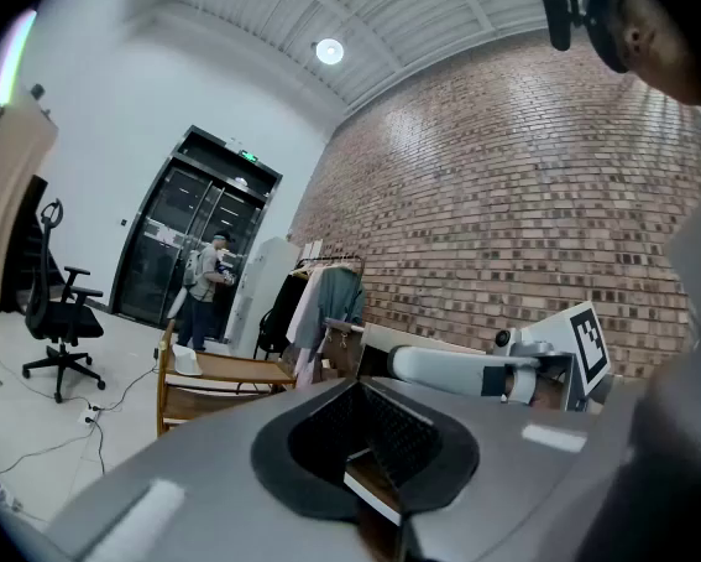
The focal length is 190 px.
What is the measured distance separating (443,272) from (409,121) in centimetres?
206.0

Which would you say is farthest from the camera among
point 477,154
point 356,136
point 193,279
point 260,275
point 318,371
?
point 356,136

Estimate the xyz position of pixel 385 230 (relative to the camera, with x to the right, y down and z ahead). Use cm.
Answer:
(29.3, -42.8, 155.1)

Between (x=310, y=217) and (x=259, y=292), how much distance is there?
4.615 ft

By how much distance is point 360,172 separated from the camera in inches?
87.30

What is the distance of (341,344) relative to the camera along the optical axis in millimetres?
767

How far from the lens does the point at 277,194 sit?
3.31m

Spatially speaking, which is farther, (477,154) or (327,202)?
(327,202)

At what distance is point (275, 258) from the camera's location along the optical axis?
8.015ft

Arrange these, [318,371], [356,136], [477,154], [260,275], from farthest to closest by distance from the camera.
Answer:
[356,136]
[260,275]
[477,154]
[318,371]

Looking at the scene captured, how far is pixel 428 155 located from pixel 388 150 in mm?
677

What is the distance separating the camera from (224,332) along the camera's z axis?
274.0 cm

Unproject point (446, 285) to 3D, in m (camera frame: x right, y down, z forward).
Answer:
(0.565, 0.022, 1.022)

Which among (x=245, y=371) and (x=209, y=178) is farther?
(x=209, y=178)

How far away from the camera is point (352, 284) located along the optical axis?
133.6cm

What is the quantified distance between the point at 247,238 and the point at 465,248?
339.8 centimetres

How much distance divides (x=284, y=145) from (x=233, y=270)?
271.4 centimetres

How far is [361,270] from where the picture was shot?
1285 mm

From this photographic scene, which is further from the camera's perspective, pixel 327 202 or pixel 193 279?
pixel 327 202

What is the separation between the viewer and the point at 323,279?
3.817 feet

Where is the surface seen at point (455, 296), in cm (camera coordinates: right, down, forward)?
(58.8, 8.3, 96.2)

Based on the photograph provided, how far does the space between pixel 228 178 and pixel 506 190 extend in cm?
375.8

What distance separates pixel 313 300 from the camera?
1.11 m
